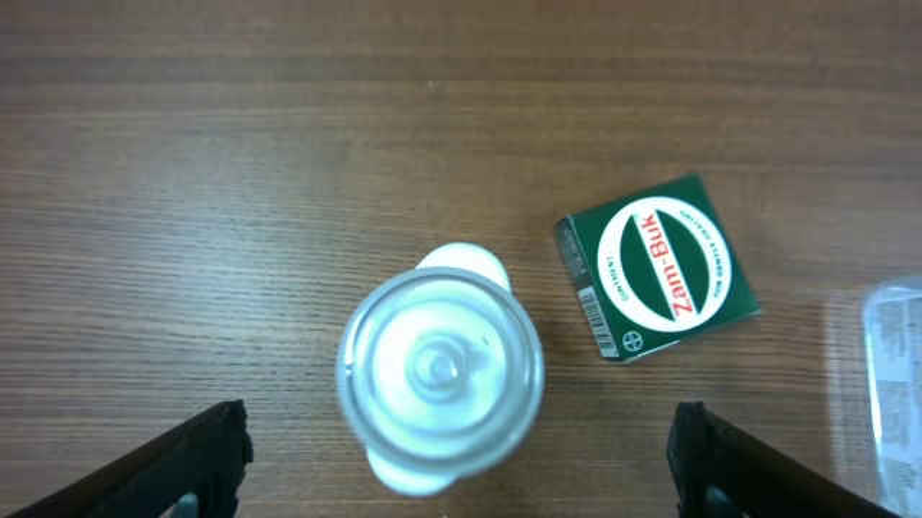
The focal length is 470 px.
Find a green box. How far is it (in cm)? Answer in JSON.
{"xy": [660, 282], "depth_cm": 18.9}
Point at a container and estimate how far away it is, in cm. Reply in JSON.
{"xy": [421, 423], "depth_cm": 9.9}
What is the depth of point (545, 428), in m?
0.20
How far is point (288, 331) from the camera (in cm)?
20.4
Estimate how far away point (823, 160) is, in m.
0.23
